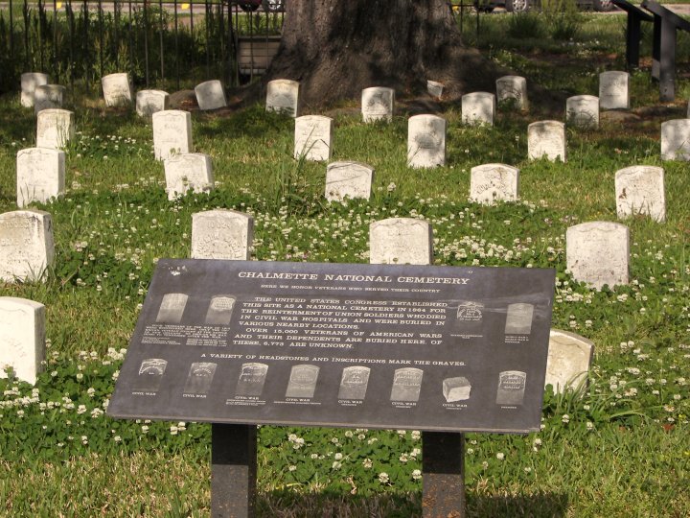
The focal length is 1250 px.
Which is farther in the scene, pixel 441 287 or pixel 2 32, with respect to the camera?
pixel 2 32

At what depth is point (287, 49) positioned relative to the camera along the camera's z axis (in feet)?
50.2

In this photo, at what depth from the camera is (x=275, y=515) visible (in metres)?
5.49

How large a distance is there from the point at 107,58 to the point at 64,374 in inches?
424

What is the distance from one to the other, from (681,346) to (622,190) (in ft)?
10.6

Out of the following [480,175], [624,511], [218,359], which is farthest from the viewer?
[480,175]

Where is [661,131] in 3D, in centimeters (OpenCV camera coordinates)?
(318, -127, 1255)

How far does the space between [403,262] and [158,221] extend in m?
2.54

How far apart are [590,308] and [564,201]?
296cm

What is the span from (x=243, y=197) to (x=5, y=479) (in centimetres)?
508

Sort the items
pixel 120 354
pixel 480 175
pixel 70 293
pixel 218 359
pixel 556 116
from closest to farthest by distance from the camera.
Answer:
pixel 218 359 → pixel 120 354 → pixel 70 293 → pixel 480 175 → pixel 556 116

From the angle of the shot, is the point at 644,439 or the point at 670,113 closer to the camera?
the point at 644,439

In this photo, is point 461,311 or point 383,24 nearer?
point 461,311

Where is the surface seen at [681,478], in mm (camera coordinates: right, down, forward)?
(1533, 996, 5695)

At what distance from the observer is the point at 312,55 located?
49.6ft

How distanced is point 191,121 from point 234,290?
29.2 feet

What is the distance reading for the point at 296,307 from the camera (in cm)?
480

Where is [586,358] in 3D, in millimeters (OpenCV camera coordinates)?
(1260, 517, 6520)

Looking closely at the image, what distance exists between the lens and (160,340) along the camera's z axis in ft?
15.5

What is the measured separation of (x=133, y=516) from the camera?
5.47 meters

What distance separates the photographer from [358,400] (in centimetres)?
444

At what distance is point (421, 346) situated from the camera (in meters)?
4.57

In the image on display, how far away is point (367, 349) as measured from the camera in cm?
460
